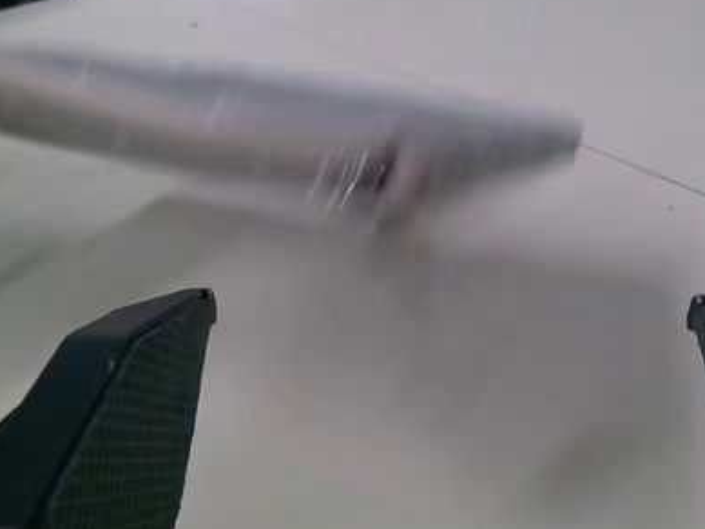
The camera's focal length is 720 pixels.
> What is the depth value of the point at (x=140, y=345)?
3.0 inches
> Estimate depth: the point at (x=86, y=377).
2.8 inches
> Looking at this photo, what's the depth of the point at (x=29, y=457)?
2.4 inches
> Camera-to-point at (x=77, y=435) range?
2.5 inches
> Please report the distance between the lens and the point at (x=160, y=336).
3.3 inches
> Where along the depth axis is the point at (x=151, y=421), counting from the camera?
3.1 inches
> Quick one: depth of the point at (x=66, y=526)?
2.4 inches
